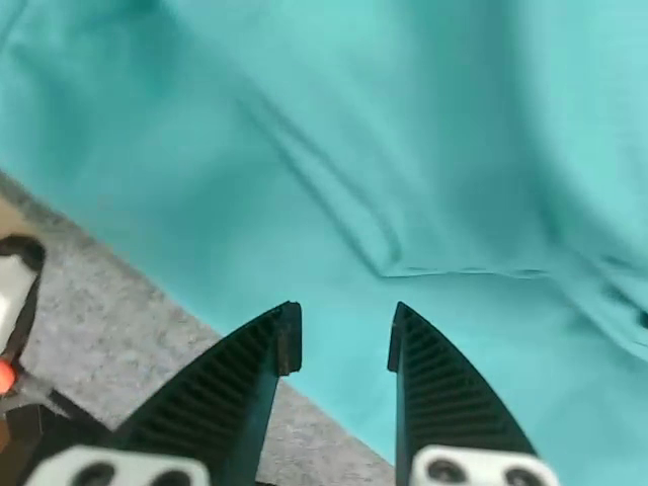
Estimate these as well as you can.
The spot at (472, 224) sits 14.1cm from the camera.
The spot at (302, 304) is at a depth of 16.2cm.
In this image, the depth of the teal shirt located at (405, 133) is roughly 12.4cm.
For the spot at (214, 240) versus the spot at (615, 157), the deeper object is the spot at (214, 240).
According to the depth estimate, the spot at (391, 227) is 14.3cm from the camera.
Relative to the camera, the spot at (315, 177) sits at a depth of 13.3cm.
